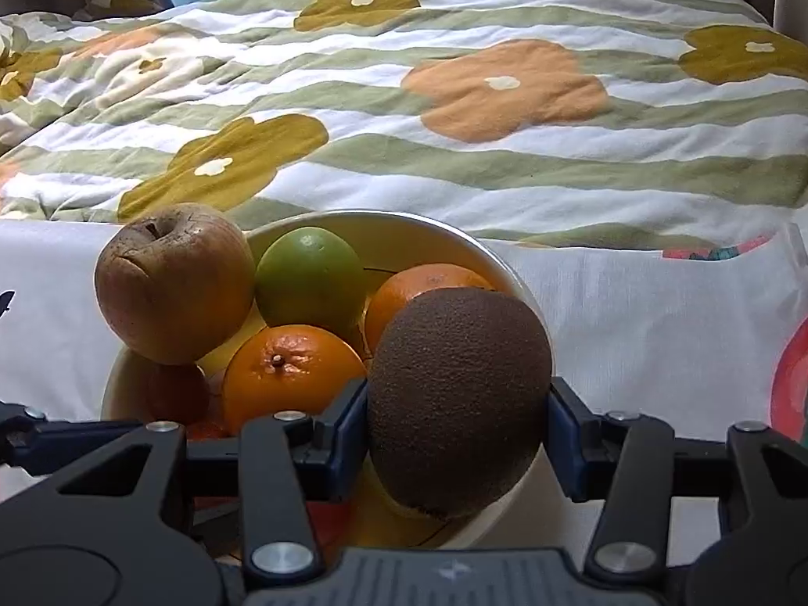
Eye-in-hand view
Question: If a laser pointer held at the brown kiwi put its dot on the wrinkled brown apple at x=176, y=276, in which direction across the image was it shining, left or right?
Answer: Left.

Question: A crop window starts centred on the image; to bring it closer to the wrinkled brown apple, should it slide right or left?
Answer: Left.

